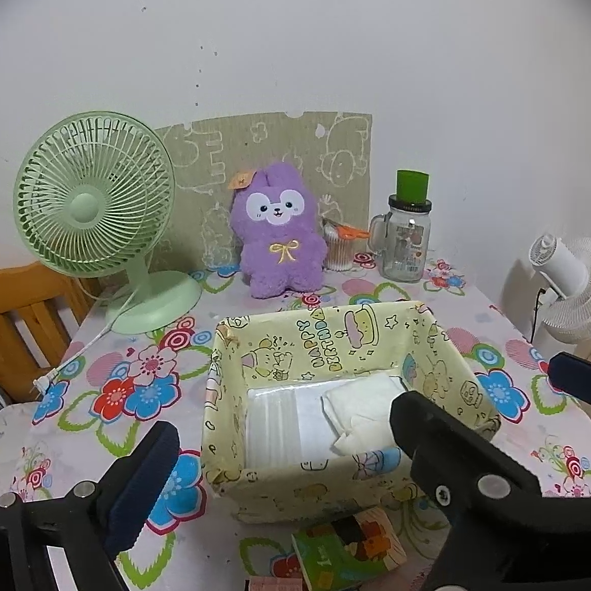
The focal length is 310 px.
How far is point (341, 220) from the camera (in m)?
0.571
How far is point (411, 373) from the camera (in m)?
0.302
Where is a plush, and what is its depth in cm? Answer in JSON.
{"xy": [274, 213], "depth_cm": 44.8}
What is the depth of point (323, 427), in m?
0.286
